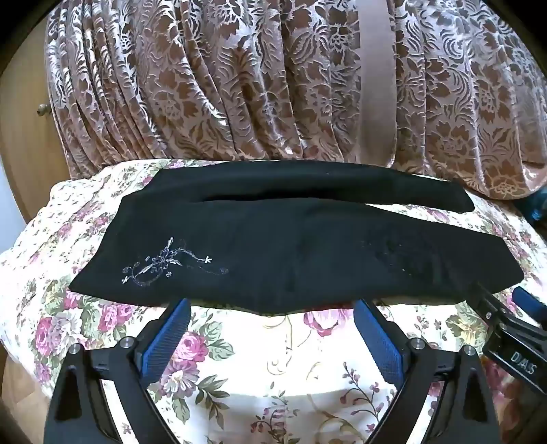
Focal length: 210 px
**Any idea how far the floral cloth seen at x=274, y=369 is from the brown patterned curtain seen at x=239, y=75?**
547 millimeters.

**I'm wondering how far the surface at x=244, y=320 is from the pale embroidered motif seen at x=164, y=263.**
124 millimeters.

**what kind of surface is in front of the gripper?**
a bed-like surface with a floral cover

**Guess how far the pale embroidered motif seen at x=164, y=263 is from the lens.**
236 millimeters.

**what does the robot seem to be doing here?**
it looks like it's folding or spreading out a dark piece of clothing.

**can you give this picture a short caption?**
dark garment laid out on floral fabric

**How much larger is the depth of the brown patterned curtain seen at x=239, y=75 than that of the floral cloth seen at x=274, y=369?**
220 millimeters.

